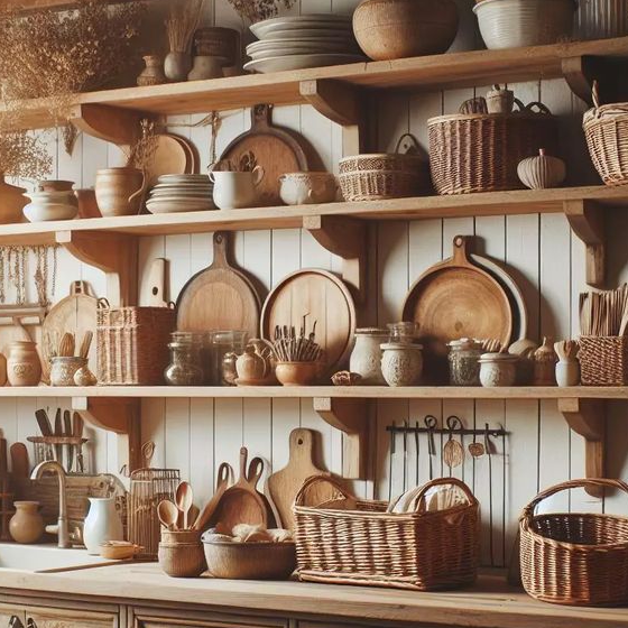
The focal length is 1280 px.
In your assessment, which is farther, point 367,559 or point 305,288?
point 305,288

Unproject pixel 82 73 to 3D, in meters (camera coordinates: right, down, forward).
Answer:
(-0.73, -0.75, 4.02)

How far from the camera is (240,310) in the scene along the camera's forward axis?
157 inches

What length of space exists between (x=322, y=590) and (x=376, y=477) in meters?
0.57

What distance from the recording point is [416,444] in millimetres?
3667

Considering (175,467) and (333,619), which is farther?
(175,467)

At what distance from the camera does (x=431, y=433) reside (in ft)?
11.9

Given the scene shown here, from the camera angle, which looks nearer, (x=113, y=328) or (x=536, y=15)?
(x=536, y=15)

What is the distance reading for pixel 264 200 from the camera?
12.8ft

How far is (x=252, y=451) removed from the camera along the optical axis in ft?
12.9

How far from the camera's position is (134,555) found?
384 centimetres

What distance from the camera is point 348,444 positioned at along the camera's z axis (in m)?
3.71

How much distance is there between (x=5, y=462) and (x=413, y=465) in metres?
1.54

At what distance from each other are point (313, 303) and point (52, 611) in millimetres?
1165

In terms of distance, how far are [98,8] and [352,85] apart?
3.09 feet

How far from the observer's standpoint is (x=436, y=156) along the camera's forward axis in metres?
3.43

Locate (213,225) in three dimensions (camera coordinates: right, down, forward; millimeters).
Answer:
(-306, -269, 3903)

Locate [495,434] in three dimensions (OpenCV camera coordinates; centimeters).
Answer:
(51, 34, 356)

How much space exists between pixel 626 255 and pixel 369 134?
85 centimetres

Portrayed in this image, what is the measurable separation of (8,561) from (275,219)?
1471 mm

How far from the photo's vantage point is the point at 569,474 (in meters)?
3.46
